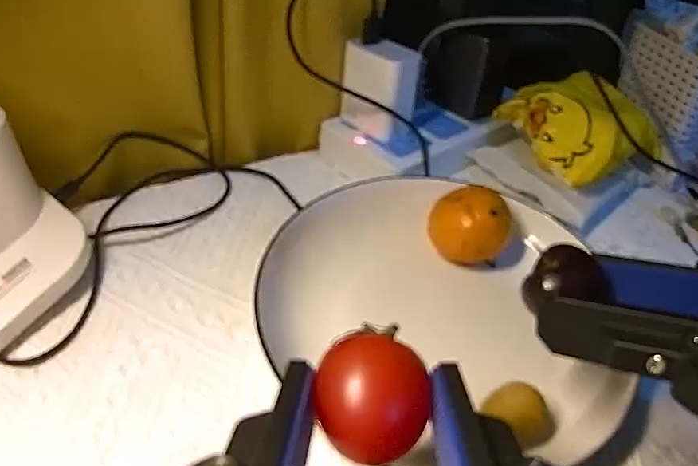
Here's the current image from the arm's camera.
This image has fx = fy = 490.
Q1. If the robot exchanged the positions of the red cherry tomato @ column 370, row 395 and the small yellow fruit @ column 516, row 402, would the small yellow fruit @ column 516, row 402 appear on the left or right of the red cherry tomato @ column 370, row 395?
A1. left

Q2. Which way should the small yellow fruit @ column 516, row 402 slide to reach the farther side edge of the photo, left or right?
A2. left

